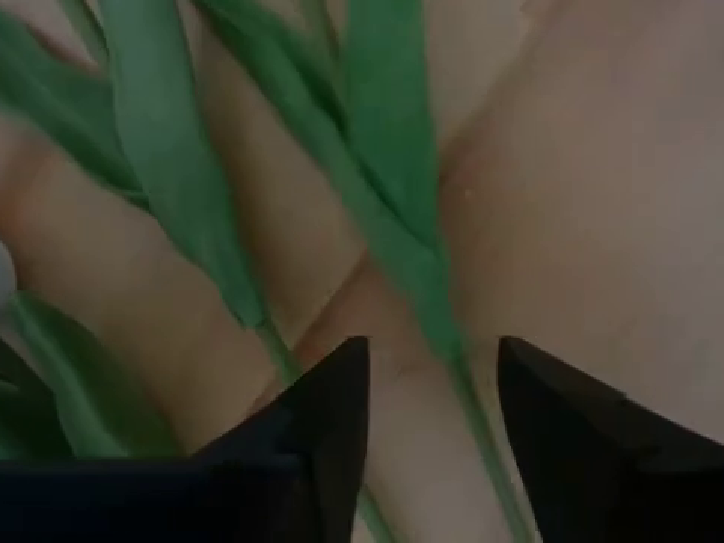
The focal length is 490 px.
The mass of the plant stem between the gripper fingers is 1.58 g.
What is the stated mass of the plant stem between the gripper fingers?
The stated mass of that plant stem is 1.58 g.
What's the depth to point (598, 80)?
11.0 centimeters
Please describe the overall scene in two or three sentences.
Several green stems with long, broad leaves lie on a brownish surface that appears to be wooden. Two dark gripper fingers reach into the view from the lower edge. The scene is dimly lit and slightly blurred, and a small part of a pale object is visible at the left edge.
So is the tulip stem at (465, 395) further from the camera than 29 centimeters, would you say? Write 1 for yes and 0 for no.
0
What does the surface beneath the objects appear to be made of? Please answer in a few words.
It appears to be wood.
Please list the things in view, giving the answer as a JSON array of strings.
["green stems", "green leaves", "dark gripper fingers", "brownish surface", "partly visible pale object"]
